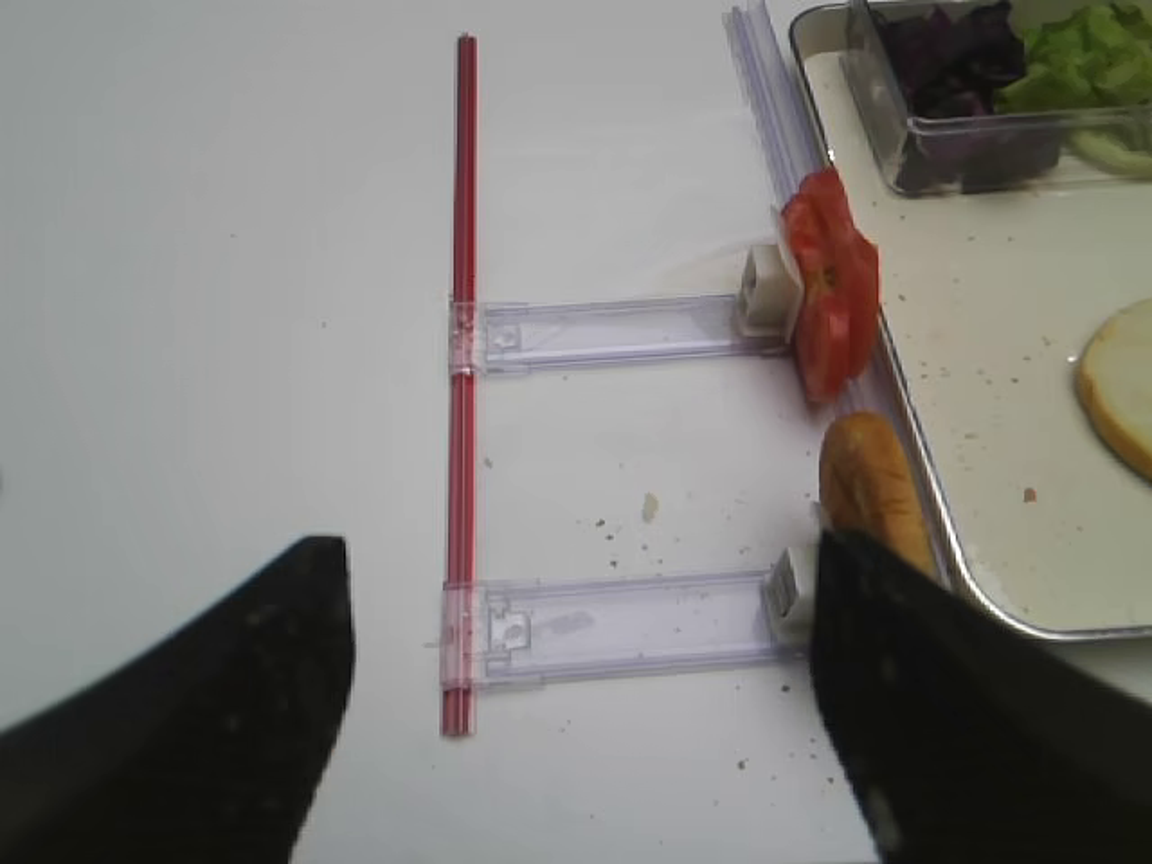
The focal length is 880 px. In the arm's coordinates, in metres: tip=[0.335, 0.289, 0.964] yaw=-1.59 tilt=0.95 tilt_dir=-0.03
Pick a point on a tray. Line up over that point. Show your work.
Tray: pixel (998, 288)
Going straight down, the gripper lands at: (567, 817)
Error right in the picture ≈ 0.201 m
Error up in the picture ≈ 0.221 m
Picture right, in the arm's axes = (cos(yaw), sin(yaw)) = (cos(-1.59), sin(-1.59)) = (-0.019, -1.000)
Picture up, in the arm's axes = (-sin(yaw), cos(yaw)) = (1.000, -0.019)
Move = error right * picture right + error up * picture up = 0.201 * (-0.019, -1.000) + 0.221 * (1.000, -0.019) = (0.217, -0.205) m
Goal = tip + move = (0.335, 0.289) + (0.217, -0.205) = (0.552, 0.084) m
Length of the move = sqrt(0.217^2 + (-0.205)^2) = 0.299 m
Already lined up (within 0.02 m)? 0.299 >= 0.02, so no
